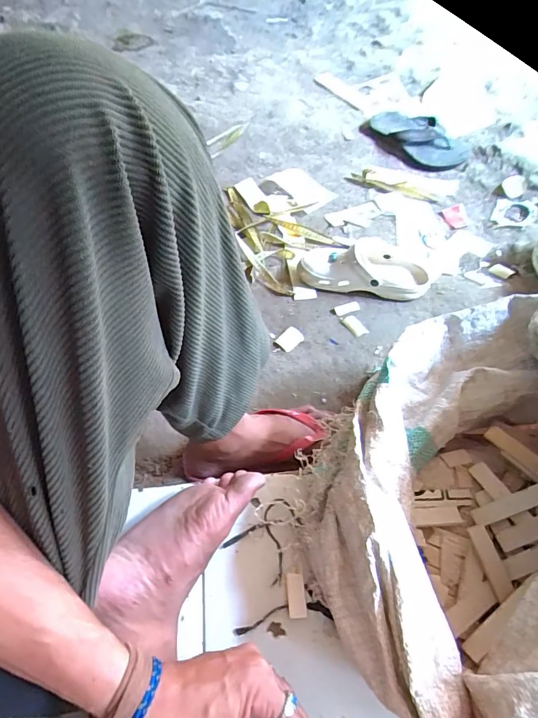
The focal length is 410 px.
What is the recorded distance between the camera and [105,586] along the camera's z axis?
1.230 ft

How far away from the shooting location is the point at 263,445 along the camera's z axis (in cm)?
54.3

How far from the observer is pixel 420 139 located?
3.177 ft

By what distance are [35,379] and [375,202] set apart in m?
0.86

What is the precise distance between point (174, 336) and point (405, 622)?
0.28 m

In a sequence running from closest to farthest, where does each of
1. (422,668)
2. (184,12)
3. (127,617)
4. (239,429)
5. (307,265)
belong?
1. (422,668)
2. (127,617)
3. (239,429)
4. (307,265)
5. (184,12)

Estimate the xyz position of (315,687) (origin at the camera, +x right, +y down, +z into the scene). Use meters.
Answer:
(0.044, 0.313, 0.393)

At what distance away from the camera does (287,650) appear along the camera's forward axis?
409mm

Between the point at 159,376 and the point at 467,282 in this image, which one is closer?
the point at 159,376

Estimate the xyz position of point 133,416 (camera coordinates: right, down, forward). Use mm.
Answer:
(-87, 37, 266)

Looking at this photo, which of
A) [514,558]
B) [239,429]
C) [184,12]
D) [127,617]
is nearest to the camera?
[127,617]

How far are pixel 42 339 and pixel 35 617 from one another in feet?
0.58

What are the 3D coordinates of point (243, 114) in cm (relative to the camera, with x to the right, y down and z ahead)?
(-6.8, -65.1, 109.6)

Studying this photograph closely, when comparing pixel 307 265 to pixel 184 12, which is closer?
pixel 307 265

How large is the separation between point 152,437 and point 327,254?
0.46m

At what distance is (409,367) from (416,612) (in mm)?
272

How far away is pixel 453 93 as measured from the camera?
3.396ft

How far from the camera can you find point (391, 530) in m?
0.35

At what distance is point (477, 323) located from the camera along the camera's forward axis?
52.7cm

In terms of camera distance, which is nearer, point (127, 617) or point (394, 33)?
point (127, 617)

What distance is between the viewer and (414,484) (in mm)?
469

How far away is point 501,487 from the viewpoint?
1.463 feet

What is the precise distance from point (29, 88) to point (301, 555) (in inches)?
17.49
